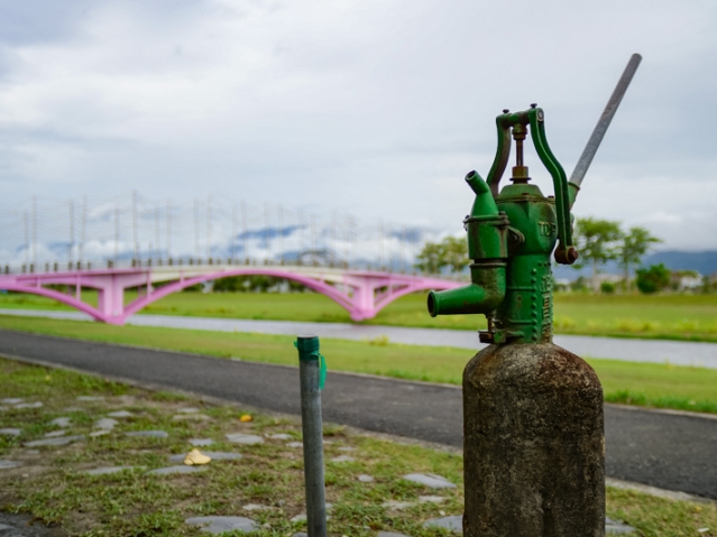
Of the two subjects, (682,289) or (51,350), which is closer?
(51,350)

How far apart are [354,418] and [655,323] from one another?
1083 inches

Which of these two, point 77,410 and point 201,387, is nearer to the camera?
point 77,410

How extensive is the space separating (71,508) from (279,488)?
1124mm

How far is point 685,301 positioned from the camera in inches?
1743

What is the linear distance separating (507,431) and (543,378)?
0.21 metres

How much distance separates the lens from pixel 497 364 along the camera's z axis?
2.34 m

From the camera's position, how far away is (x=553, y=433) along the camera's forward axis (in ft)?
7.48

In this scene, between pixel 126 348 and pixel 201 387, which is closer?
pixel 201 387

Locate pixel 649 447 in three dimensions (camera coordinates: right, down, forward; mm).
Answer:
(2304, 1424, 5427)

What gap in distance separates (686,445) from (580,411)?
12.5 ft

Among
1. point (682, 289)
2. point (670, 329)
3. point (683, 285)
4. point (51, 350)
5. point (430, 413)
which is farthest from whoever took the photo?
point (683, 285)

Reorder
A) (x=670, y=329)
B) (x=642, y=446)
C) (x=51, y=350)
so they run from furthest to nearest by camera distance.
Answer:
1. (x=670, y=329)
2. (x=51, y=350)
3. (x=642, y=446)

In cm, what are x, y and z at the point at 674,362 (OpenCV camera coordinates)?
(856, 255, 1853)

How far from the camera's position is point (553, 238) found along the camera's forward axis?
2.45m

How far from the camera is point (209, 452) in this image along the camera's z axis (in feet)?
15.8

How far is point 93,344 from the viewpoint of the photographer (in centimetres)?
1409

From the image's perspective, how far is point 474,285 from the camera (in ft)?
7.79

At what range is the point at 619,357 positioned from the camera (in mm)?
20026

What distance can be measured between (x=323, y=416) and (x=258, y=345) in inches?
341

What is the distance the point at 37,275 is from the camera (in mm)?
26423

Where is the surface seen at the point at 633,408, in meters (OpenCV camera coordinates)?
(2.87, 1.46, 7.14)

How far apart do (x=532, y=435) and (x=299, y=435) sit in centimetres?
345
